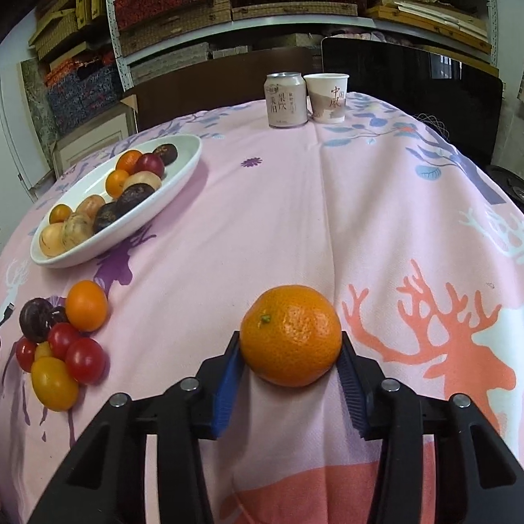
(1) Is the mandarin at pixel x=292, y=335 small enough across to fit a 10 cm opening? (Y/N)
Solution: Y.
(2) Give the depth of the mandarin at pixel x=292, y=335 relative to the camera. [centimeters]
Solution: 9.8 cm.
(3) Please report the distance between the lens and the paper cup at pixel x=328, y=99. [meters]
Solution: 0.310 m.
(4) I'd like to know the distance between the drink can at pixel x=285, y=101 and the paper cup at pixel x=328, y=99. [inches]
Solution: 2.6 in.
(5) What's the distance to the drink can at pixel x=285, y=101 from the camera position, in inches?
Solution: 12.0 in.
